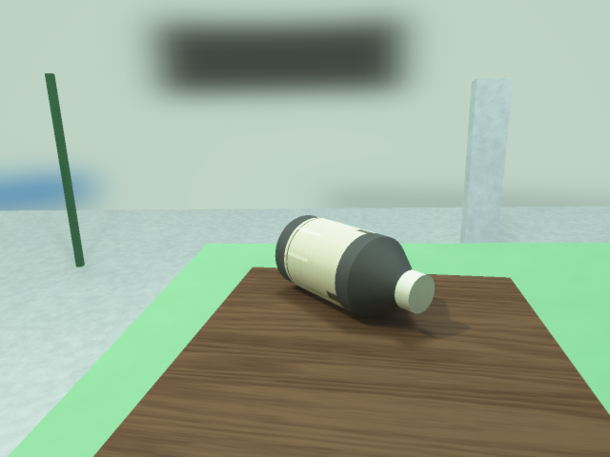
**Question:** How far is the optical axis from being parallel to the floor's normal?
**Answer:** 75°

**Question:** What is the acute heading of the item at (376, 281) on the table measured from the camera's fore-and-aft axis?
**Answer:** 37°

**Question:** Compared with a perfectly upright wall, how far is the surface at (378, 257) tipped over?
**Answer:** 45°

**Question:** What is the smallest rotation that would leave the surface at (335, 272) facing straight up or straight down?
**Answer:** 76°

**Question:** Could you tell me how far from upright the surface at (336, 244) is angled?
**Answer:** 51°

